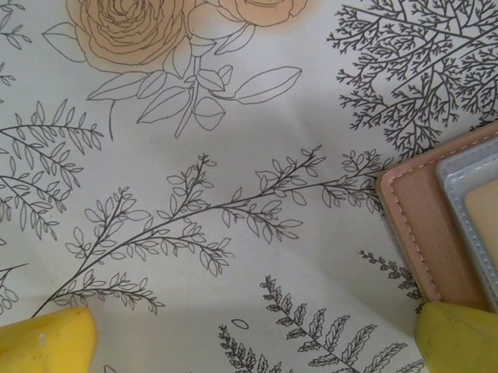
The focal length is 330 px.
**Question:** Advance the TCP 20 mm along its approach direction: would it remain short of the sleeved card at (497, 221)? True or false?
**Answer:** False.

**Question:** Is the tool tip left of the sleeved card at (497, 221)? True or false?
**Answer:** True.

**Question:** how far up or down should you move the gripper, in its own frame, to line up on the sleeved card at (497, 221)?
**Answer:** 28 mm up.

